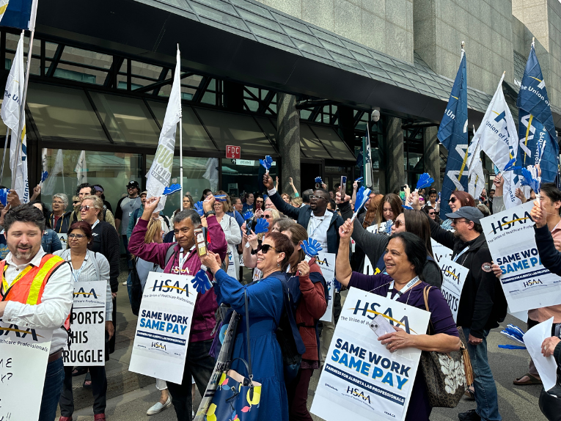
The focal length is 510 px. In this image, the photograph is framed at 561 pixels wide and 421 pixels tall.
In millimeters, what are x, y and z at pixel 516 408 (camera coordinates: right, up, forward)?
(2301, -1933, 4923)

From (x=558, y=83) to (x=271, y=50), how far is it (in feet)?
116

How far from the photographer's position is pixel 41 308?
3.05 m

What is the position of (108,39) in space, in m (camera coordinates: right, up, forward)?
(-3.08, 3.07, 9.22)

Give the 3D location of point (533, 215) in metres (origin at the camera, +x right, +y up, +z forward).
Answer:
(1.69, -0.03, 3.36)

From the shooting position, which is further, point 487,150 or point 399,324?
point 487,150

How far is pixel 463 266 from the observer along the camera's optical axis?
4.60 m

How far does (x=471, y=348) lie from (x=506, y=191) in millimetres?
3004

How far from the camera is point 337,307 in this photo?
653cm

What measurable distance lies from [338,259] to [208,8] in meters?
9.04

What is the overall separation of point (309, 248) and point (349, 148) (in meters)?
16.3

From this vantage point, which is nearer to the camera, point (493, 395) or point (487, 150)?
point (493, 395)

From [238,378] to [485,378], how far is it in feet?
7.96

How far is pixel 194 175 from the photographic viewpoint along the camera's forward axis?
45.0 feet

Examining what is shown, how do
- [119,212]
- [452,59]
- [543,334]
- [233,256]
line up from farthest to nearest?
[452,59] → [119,212] → [233,256] → [543,334]

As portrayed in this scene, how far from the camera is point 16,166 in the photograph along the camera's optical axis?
4.88 meters

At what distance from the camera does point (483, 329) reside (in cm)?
449

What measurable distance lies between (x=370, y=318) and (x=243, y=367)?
33.9 inches

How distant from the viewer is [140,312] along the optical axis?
14.6ft

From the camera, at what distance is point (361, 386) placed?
313cm

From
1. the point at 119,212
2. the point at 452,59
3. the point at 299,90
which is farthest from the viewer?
the point at 452,59

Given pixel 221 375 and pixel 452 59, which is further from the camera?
pixel 452 59

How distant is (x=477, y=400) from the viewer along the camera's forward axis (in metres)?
4.46
